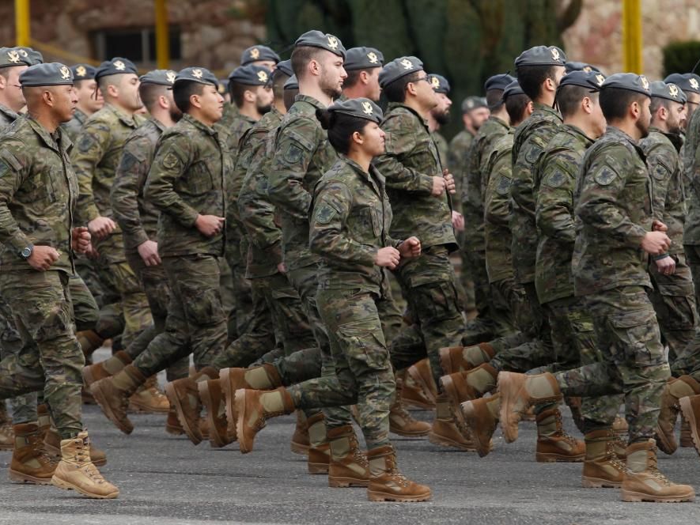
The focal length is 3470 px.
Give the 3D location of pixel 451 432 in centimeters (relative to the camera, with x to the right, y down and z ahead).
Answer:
(58, 98, 2001)

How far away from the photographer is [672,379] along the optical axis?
18.7 meters

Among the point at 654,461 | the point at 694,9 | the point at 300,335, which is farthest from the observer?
the point at 694,9

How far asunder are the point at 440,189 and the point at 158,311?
271 centimetres

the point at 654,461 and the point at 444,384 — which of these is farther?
the point at 444,384

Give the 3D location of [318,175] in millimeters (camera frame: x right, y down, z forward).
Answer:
(-163, -449, 17813)

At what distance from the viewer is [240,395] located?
690 inches

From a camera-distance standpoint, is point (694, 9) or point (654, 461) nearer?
point (654, 461)

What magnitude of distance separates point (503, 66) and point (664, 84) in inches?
594

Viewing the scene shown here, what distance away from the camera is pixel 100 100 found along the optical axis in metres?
25.2

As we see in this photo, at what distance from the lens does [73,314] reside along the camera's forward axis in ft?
59.9

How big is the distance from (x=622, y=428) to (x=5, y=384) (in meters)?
4.35

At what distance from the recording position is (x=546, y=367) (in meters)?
17.8

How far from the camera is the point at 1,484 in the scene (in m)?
17.5

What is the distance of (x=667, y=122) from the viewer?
69.4 ft

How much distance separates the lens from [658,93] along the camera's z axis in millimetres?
21278

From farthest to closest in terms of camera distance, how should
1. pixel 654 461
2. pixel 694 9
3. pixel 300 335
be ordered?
pixel 694 9 → pixel 300 335 → pixel 654 461

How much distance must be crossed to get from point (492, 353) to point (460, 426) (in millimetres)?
769

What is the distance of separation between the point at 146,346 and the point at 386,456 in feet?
19.8

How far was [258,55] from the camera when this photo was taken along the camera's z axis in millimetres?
25345

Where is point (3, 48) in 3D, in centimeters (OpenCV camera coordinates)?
(-193, -119, 1933)

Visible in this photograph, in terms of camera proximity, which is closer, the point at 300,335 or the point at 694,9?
the point at 300,335

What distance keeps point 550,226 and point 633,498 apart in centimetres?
173
